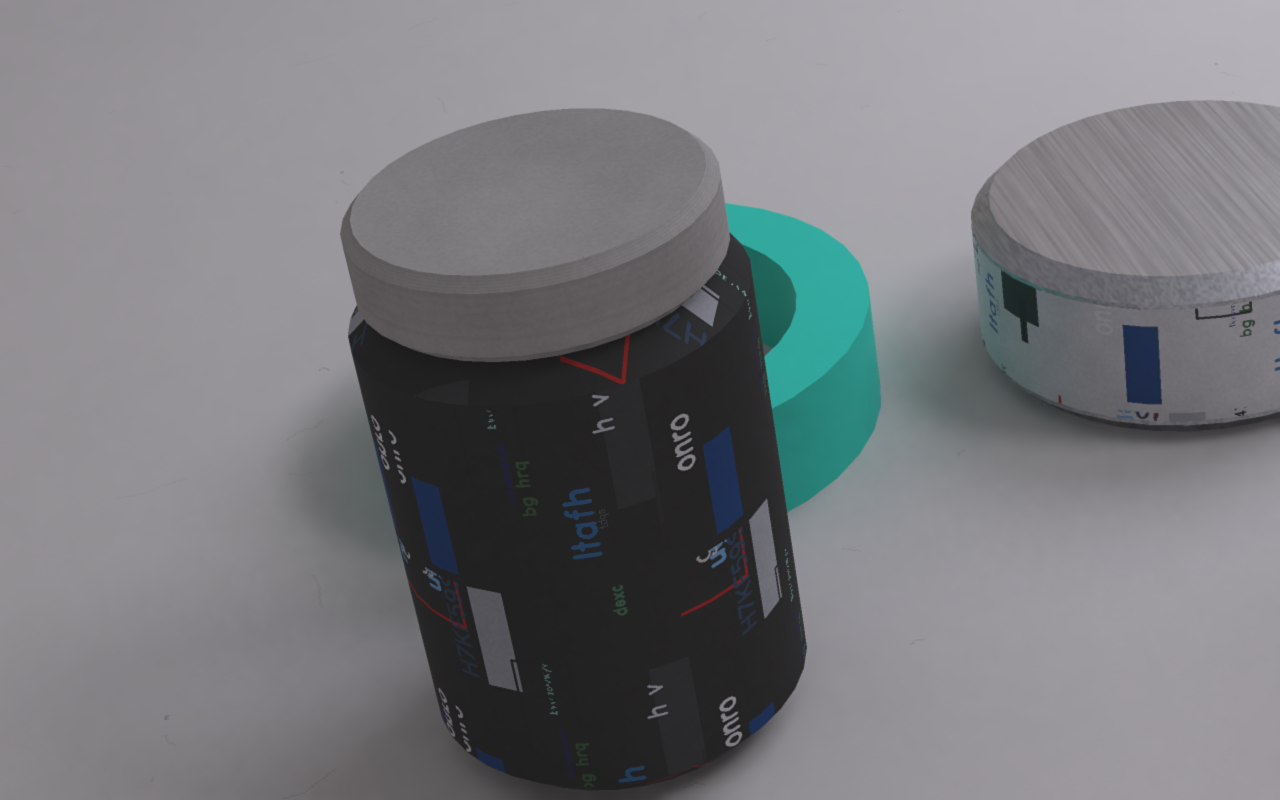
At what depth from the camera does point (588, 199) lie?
1.239ft

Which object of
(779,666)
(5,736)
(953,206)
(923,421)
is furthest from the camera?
(953,206)

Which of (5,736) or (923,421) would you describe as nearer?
(5,736)

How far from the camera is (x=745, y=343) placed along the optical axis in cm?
38.6

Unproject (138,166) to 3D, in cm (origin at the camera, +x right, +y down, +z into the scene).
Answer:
(-13.7, -6.4, 66.9)

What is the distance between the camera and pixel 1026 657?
427 millimetres

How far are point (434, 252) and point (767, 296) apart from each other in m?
0.17

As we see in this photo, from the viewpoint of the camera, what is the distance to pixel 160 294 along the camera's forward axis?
60.0 centimetres

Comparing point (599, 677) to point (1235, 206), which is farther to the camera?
point (1235, 206)

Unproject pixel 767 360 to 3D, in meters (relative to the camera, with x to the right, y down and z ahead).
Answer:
(0.025, -0.008, 0.480)

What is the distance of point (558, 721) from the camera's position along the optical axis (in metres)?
0.40

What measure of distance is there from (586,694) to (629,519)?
1.34 inches

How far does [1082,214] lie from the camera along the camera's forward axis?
48.8 centimetres

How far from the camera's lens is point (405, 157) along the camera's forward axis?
40.1 centimetres

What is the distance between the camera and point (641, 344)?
37.0cm

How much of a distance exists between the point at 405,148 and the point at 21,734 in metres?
0.24

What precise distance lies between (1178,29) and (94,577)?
0.32 meters

